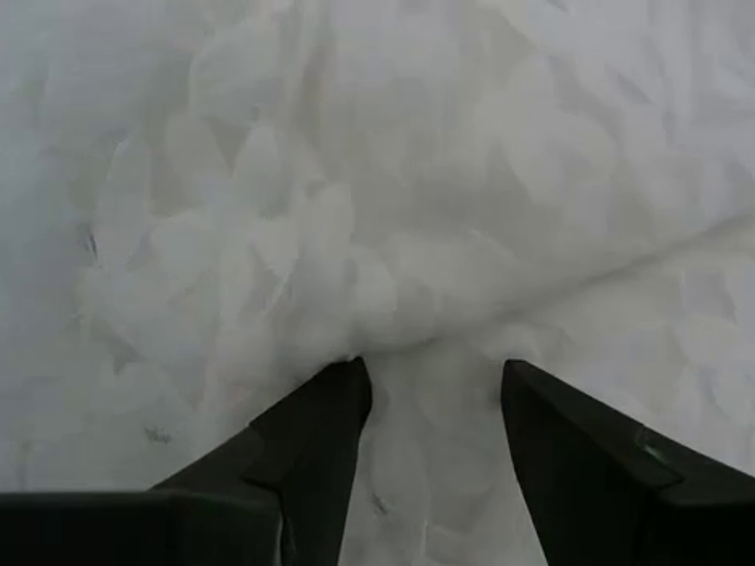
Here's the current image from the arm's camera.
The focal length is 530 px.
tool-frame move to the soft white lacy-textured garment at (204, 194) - 4.4 cm left, 3.9 cm up and 0.8 cm forward
